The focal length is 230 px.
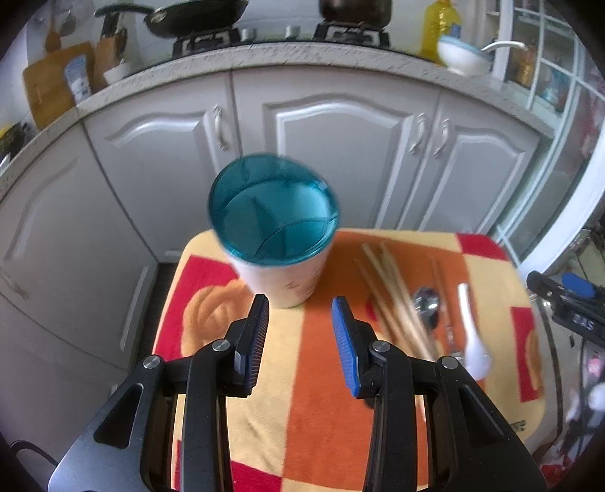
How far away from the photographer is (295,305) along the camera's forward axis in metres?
0.28

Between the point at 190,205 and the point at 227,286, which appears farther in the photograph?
the point at 190,205

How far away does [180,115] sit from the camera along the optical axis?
40.3cm

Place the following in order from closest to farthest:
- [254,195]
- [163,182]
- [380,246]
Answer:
[254,195]
[380,246]
[163,182]

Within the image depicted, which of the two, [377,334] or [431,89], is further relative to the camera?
[431,89]

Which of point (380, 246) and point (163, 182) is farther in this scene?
point (163, 182)

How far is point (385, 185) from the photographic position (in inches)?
22.67

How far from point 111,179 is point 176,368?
72.6cm

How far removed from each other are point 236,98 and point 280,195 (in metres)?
0.30

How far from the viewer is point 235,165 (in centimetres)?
22.1

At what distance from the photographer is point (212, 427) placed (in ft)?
0.14

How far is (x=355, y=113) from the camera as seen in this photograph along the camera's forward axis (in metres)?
0.42

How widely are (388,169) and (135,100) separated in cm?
63.4

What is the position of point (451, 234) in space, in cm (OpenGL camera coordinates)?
(26.7, 2.1, -35.6)

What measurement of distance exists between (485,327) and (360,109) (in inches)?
18.12

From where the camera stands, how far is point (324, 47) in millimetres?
297

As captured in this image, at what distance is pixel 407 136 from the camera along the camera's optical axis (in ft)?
1.50

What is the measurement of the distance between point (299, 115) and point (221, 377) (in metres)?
0.48

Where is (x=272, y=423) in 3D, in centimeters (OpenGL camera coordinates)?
(-3.0, -18.4, -19.0)

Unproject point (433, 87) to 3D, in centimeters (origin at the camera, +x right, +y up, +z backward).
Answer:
(28.0, 33.7, -35.3)

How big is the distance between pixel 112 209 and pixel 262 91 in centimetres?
57.2

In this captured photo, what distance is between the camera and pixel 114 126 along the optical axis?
0.38 m

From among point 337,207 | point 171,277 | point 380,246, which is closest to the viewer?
point 337,207
